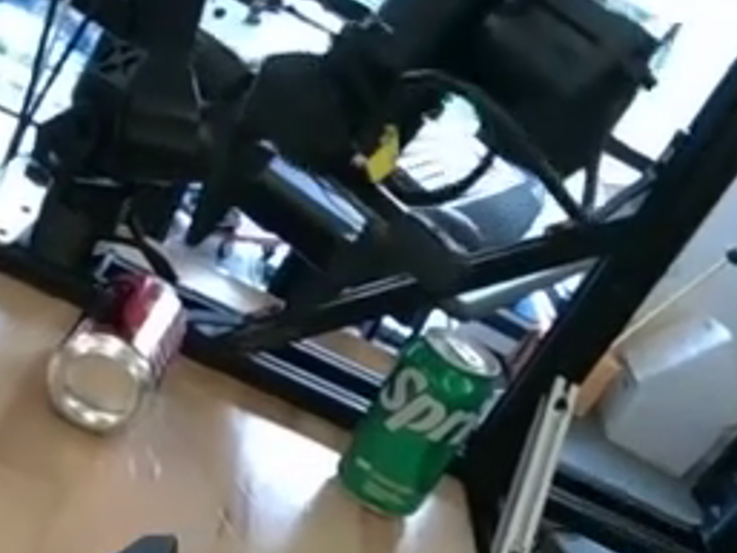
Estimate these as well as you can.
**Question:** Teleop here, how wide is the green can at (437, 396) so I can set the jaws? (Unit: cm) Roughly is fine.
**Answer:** 6

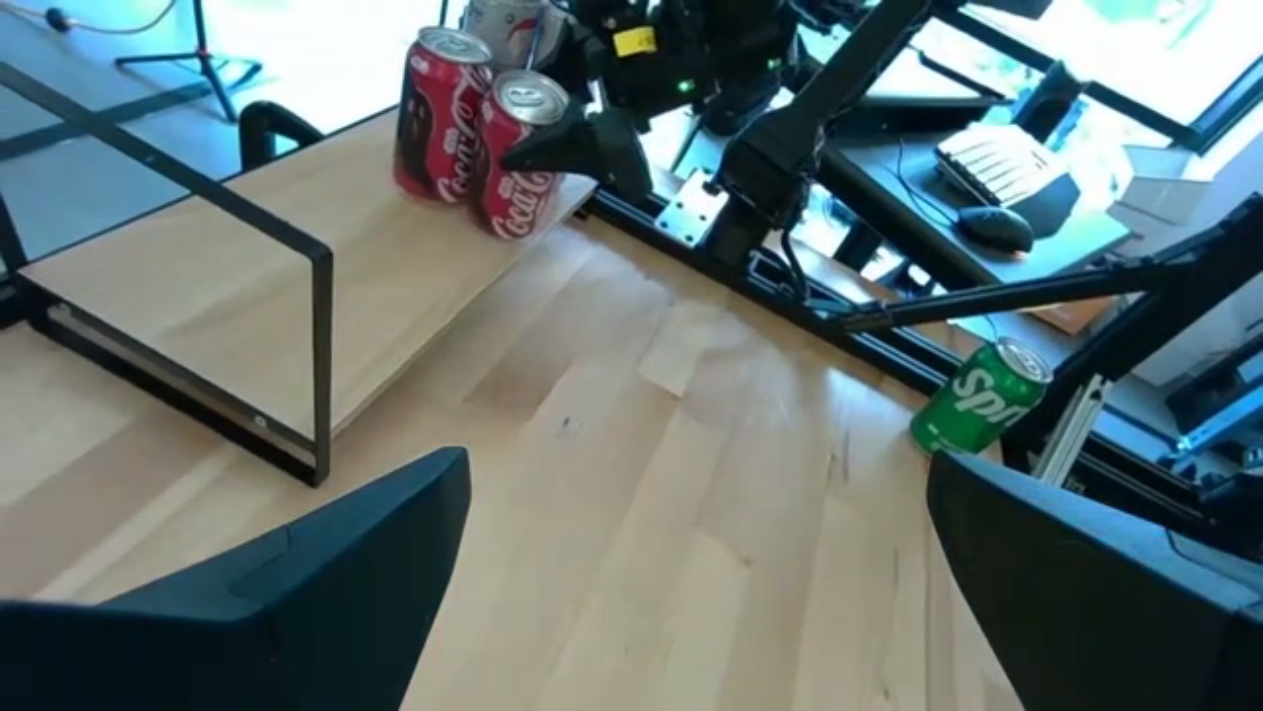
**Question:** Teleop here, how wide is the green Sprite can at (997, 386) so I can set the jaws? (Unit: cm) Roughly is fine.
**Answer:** 6

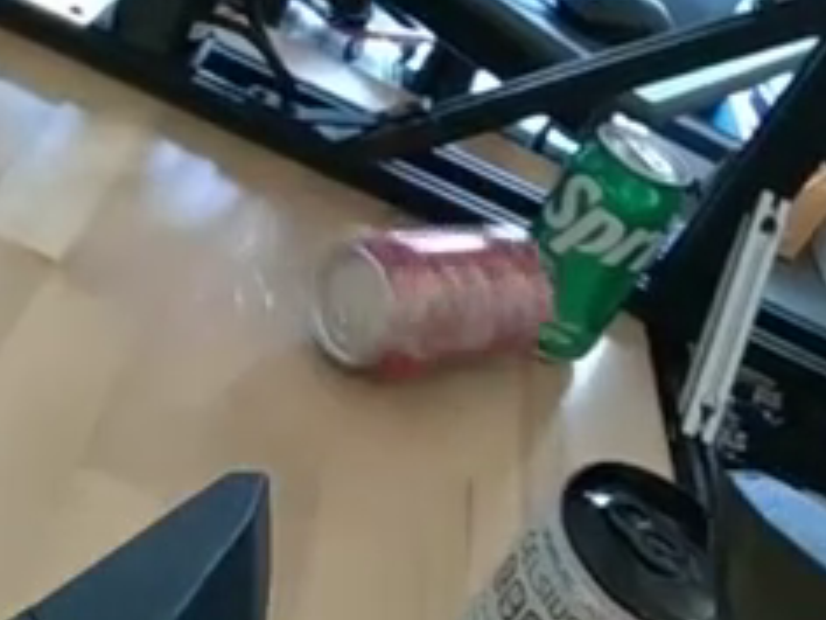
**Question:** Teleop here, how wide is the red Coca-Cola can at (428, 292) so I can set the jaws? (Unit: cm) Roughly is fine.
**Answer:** 7

